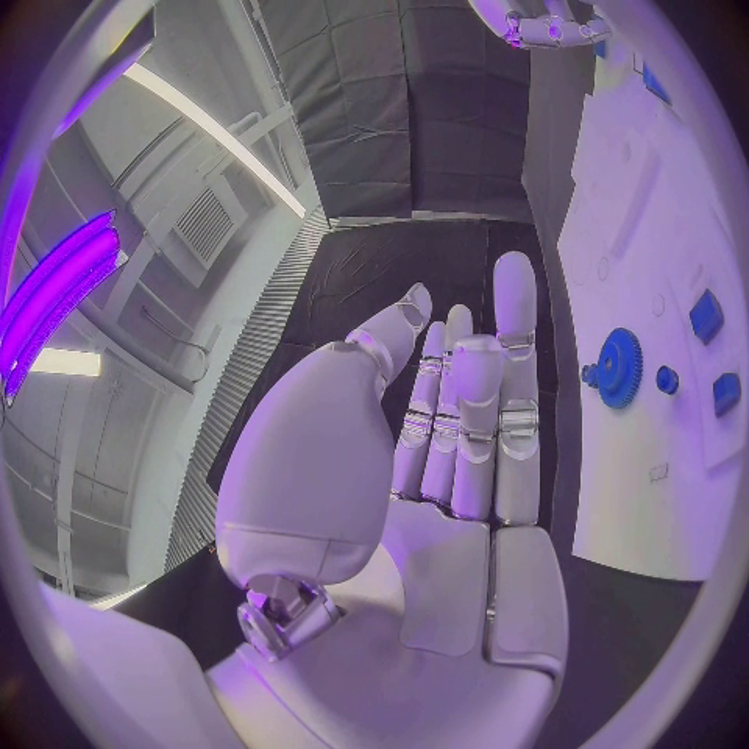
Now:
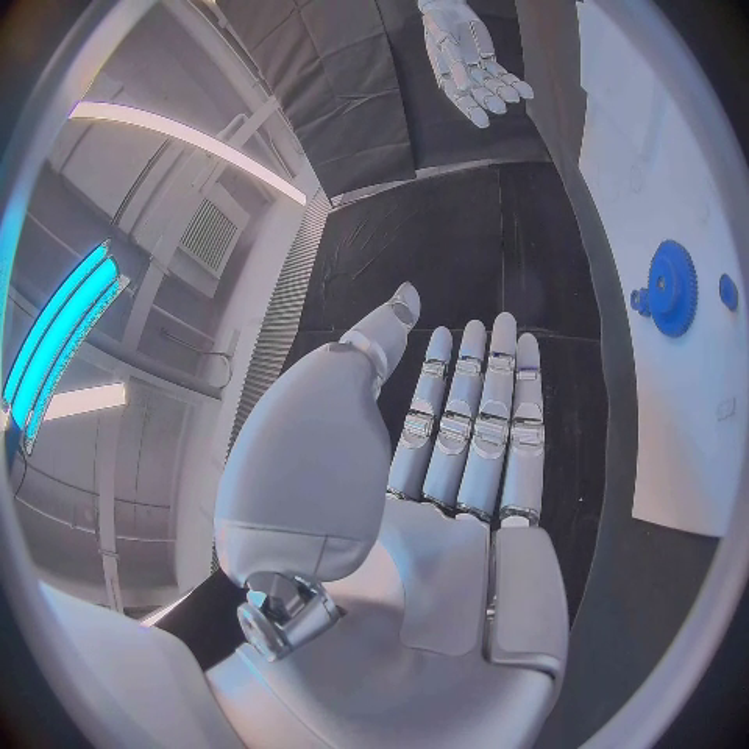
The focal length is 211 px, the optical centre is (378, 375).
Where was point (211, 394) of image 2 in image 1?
[183, 385]
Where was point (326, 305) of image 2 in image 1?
[311, 322]
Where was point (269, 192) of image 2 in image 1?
[269, 197]
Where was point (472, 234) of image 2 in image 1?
[456, 283]
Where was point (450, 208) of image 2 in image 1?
[439, 254]
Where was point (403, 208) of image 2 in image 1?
[396, 245]
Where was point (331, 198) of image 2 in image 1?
[329, 219]
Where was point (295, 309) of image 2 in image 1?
[280, 319]
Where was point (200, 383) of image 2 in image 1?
[173, 371]
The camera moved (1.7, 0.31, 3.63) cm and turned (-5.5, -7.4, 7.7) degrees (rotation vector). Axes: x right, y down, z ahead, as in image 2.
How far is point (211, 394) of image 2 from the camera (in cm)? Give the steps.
Match in image 1: (183, 385)
Lens distortion: too large to triangulate
Estimated depth ≈ 137.2 cm
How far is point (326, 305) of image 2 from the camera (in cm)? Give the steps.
Match in image 1: (311, 322)
Lens distortion: too large to triangulate
Estimated depth ≈ 103.6 cm
